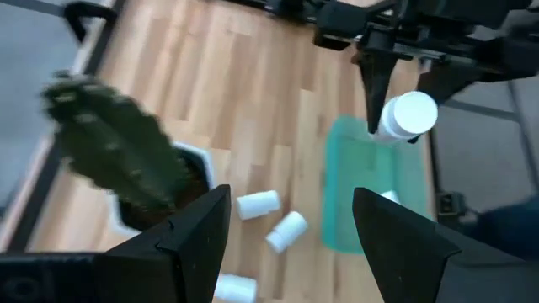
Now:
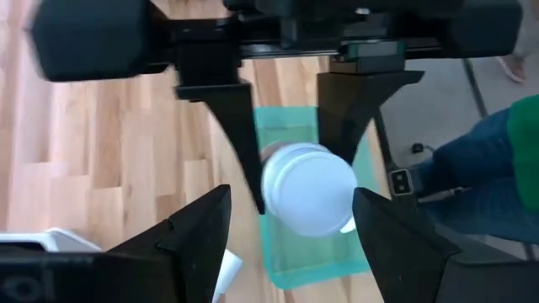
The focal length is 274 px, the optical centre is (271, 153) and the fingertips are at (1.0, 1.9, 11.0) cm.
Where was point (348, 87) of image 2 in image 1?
[440, 77]
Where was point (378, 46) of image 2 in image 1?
[461, 56]
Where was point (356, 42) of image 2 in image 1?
[450, 54]
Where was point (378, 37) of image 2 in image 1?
[465, 54]
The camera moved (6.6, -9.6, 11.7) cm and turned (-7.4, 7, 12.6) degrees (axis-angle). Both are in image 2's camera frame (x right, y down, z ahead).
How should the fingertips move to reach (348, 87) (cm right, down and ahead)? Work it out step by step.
Same point in image 1: (440, 77)
Lens distortion: small
Corrected for the turn = (440, 77) rotated by (7.4, -7, -12.6) degrees = (381, 12)
Shift in y = 12 - 87 = -75 px
Pixels from centre = 12 - 153 = -141 px
Depth = (focal length · move down - pixels from centre · move ahead) / shift = (274 · (-9.6) - (-141) · 11.7) / (-75) = (-2630.4 - (-1649.7)) / (-75) = -980.7 / (-75) = 13.1 cm
Right of the camera = (x - centre x) · depth / focal length = (348 - 271) · 13.1 / 274 = 3.7 cm
Down from the camera = (y - centre y) · depth / focal length = (87 - 153) · 13.1 / 274 = -3.2 cm
From the fingertips = (right, down, depth) - fingertips = (3.7, -3.2, 13.1) - (1.0, 1.9, 11.0) = (2.7, -5.1, 2.1) cm
Between the fingers? no
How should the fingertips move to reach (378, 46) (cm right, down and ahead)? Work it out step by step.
Same point in image 1: (461, 56)
Lens distortion: small
Corrected for the turn = (461, 56) rotated by (7.4, -7, -12.6) degrees = (397, -13)
Shift in y = -13 - 46 = -59 px
Pixels from centre = -13 - 153 = -166 px
Depth = (focal length · move down - pixels from centre · move ahead) / shift = (274 · (-9.6) - (-166) · 11.7) / (-59) = (-2630.4 - (-1942.2)) / (-59) = -688.2 / (-59) = 11.7 cm
Right of the camera = (x - centre x) · depth / focal length = (378 - 271) · 11.7 / 274 = 4.6 cm
Down from the camera = (y - centre y) · depth / focal length = (46 - 153) · 11.7 / 274 = -4.6 cm
From the fingertips = (right, down, depth) - fingertips = (4.6, -4.6, 11.7) - (1.0, 1.9, 11.0) = (3.6, -6.5, 0.7) cm
Between the fingers? no
